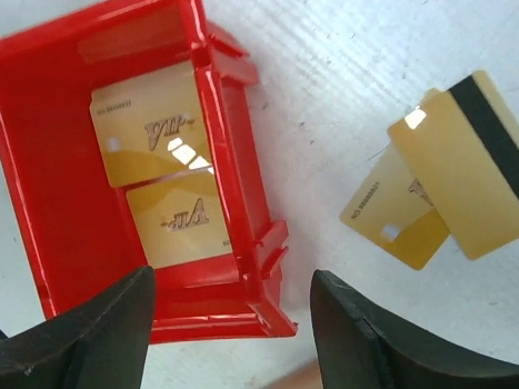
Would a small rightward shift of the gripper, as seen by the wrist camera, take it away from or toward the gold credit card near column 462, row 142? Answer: Toward
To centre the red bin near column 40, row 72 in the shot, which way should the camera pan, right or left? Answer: Left
